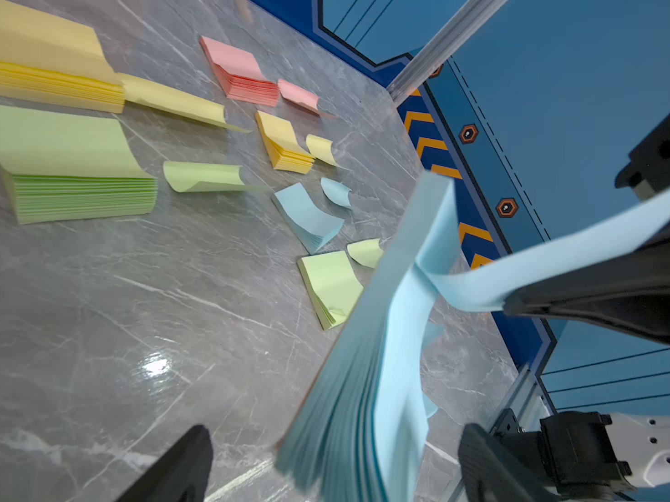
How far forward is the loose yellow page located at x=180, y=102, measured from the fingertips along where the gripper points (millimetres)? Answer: Estimated 271 mm.
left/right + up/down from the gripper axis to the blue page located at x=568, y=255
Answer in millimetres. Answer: Move 68 mm right and 51 mm up.
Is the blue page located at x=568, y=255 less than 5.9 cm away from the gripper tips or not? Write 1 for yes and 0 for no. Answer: 0
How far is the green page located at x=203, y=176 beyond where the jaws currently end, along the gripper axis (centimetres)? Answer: Around 22.2 cm forward.
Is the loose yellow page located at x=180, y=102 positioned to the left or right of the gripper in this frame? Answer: My answer: left.
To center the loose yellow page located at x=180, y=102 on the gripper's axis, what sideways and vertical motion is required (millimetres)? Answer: Go 152 mm left and 89 mm up.
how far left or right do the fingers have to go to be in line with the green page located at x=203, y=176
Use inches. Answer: Close to 4.8 in left.
